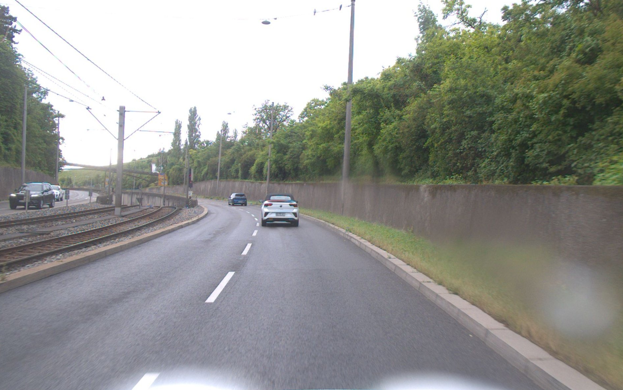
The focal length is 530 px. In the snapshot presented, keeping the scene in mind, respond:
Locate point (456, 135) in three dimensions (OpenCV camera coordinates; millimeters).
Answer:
(4101, -1596, 15050)

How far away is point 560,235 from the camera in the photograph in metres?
7.33

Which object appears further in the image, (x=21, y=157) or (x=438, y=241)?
(x=21, y=157)

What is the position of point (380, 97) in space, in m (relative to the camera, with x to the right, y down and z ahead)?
(3.54, -4.79, 27.36)

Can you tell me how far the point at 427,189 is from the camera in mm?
14753

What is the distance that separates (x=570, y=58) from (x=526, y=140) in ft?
6.34

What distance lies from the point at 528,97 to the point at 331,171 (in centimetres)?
3393

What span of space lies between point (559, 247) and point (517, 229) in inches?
56.8

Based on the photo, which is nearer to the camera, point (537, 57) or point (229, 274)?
point (229, 274)

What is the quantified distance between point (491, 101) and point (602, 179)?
23.8ft

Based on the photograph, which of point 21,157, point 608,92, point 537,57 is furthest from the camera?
point 21,157

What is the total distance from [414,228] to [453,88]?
3928mm

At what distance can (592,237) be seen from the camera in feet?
21.6

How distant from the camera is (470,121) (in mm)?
14908

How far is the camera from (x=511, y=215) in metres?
9.04

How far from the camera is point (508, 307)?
6.00 m

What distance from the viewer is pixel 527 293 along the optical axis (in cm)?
649

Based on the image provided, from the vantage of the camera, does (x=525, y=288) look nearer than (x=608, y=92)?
Yes

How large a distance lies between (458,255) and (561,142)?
2.87 meters

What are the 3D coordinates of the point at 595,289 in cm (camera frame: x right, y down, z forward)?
(340, 108, 637)

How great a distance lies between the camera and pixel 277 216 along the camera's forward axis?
24.2 meters

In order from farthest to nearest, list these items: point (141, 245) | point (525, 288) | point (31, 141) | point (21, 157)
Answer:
point (31, 141) → point (21, 157) → point (141, 245) → point (525, 288)

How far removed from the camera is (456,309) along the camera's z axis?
6.80 meters
